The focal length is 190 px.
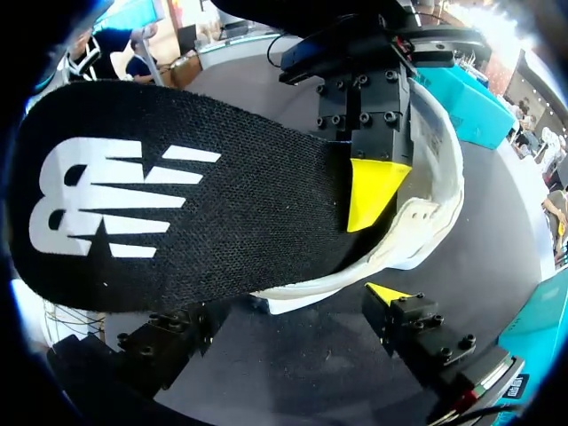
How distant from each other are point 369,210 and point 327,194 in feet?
0.067

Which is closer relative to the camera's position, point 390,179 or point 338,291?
point 390,179

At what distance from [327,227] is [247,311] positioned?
145 mm

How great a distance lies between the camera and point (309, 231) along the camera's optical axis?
7.2 cm

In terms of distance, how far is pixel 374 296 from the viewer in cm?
9.0

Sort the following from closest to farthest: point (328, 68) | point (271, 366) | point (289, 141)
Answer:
1. point (289, 141)
2. point (328, 68)
3. point (271, 366)

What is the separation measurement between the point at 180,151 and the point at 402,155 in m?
0.076

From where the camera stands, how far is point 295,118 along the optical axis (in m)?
0.297

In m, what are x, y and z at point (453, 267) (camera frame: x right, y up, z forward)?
(0.205, -0.064, 0.174)

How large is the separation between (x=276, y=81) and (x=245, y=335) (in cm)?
51.9

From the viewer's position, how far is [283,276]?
0.233ft

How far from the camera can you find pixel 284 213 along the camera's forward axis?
0.062 m

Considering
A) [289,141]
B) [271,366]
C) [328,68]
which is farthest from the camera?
[271,366]

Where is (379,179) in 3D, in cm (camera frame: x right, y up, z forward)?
(3.3, 1.5, 6.8)

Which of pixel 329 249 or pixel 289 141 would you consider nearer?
pixel 289 141

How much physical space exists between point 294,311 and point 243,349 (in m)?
0.069

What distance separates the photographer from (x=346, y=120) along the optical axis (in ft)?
0.253

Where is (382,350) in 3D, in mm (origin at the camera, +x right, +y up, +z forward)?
(90, -138, 144)

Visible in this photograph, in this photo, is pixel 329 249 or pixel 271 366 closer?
pixel 329 249

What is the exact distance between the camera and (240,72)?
0.441 metres

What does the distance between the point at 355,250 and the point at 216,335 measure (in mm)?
169

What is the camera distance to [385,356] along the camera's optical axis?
0.461 ft

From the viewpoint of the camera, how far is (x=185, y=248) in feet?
0.140
